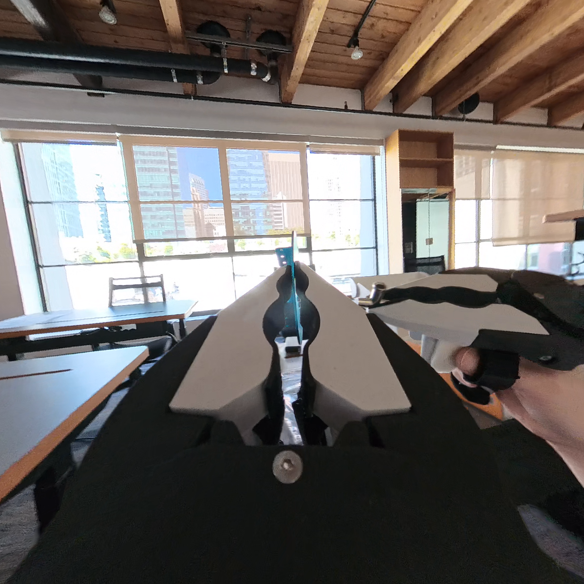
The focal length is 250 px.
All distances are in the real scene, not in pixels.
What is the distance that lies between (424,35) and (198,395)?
12.478 feet

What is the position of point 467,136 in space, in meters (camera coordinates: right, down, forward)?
(2.914, -2.592, 4.129)

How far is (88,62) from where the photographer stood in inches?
94.34

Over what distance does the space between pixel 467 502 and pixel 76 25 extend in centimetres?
422.5

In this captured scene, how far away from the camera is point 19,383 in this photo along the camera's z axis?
2.179 ft

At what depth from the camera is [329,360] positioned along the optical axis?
77 mm

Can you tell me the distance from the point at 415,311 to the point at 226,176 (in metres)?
4.032

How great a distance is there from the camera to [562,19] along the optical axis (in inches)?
93.62

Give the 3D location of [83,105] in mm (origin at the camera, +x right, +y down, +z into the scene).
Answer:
(-2416, -2173, 2967)

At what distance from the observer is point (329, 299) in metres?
0.104

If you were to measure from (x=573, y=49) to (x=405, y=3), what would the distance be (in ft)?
8.290

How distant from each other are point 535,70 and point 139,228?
591.5 cm

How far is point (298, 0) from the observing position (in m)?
2.344

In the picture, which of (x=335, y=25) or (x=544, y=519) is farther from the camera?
(x=335, y=25)

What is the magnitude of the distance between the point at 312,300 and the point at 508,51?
4612 mm

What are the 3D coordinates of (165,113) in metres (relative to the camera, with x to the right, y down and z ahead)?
(-1.568, -2.229, 3.151)

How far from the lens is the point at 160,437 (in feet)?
0.195

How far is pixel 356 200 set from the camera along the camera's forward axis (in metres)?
4.179

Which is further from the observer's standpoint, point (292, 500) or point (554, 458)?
point (554, 458)

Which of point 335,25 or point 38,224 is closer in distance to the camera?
point 335,25

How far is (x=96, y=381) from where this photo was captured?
2.114ft

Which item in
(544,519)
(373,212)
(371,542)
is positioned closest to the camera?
(371,542)

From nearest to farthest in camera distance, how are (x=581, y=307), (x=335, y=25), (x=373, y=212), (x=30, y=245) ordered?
(x=581, y=307) → (x=335, y=25) → (x=30, y=245) → (x=373, y=212)
